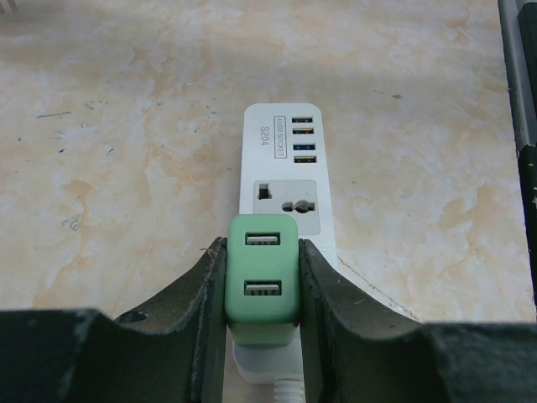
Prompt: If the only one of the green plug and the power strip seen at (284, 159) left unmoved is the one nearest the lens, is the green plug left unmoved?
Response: yes

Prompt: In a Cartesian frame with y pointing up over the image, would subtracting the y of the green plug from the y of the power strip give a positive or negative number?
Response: positive

